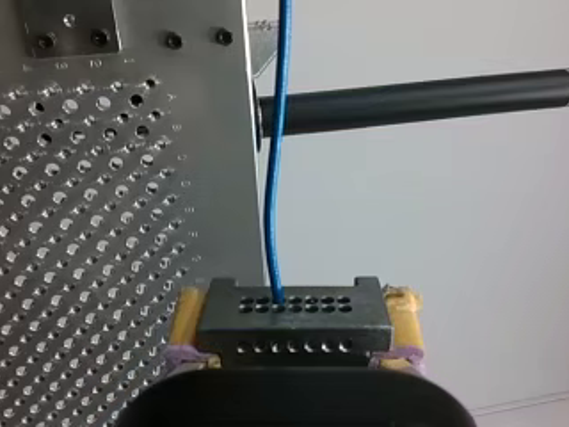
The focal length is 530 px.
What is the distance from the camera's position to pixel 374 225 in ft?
3.809

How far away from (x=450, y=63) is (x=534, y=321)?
729 mm

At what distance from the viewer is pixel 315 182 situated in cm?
109.4

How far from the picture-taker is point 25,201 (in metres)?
0.362

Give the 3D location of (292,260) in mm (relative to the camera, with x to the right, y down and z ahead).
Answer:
(18, 104, 1173)

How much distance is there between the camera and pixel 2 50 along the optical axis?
32.0 cm

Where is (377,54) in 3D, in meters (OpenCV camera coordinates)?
(0.176, -0.300, 1.019)

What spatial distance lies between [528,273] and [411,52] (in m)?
0.626

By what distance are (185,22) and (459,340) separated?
123.3cm

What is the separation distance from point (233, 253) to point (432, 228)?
0.869m

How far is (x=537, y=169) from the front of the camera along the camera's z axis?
3.820ft

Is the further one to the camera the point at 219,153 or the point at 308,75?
the point at 308,75

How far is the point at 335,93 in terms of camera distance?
40.6 centimetres

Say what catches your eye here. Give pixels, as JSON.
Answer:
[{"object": "connector", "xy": [294, 319]}]

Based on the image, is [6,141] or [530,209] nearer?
[6,141]

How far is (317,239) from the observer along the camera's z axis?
115.6 cm

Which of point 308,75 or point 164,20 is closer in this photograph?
point 164,20

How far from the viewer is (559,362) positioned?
4.798 feet
